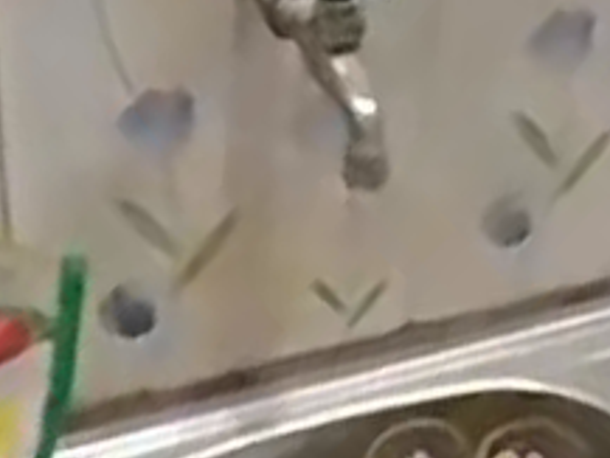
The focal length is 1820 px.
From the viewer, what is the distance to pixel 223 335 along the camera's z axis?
44.30 inches

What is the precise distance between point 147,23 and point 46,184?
4.41 inches

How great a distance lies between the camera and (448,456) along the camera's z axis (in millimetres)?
1111

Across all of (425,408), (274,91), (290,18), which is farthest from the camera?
(425,408)

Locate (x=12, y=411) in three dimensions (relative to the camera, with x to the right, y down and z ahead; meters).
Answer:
(-0.159, 0.099, 0.991)

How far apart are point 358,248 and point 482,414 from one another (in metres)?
0.13

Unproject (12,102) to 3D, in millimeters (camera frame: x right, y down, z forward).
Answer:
(-152, -66, 949)

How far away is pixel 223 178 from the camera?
1.02 meters

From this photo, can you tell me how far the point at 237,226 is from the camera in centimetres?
104.7

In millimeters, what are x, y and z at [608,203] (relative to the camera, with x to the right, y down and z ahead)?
(195, -16, 1169)

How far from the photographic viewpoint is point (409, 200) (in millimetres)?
1092

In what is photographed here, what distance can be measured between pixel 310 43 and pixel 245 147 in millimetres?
145

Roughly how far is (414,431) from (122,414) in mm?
178

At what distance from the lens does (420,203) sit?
3.596ft

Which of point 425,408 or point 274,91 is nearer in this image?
point 274,91

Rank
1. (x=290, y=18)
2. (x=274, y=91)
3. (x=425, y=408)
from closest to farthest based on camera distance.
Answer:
(x=290, y=18), (x=274, y=91), (x=425, y=408)

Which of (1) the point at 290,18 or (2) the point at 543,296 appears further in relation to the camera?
(2) the point at 543,296

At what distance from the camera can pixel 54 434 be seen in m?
1.00

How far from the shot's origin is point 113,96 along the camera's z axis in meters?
0.97

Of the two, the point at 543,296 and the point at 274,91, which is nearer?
the point at 274,91

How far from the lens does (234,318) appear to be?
1.11 m

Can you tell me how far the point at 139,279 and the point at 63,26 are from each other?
0.18m

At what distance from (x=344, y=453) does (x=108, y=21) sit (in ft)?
1.06
